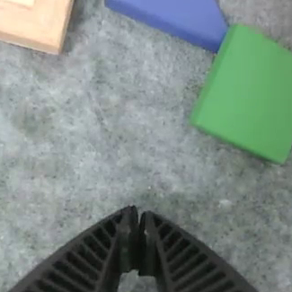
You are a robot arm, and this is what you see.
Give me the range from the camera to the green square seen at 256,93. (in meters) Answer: 0.128 meters.
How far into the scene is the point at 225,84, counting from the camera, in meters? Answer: 0.127 meters.
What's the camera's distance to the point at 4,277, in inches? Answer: 5.0 inches.
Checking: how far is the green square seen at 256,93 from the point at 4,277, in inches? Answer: 3.8 inches.
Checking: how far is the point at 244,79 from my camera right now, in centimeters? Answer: 12.8 centimeters.
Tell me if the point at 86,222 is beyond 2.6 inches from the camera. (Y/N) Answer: Y.
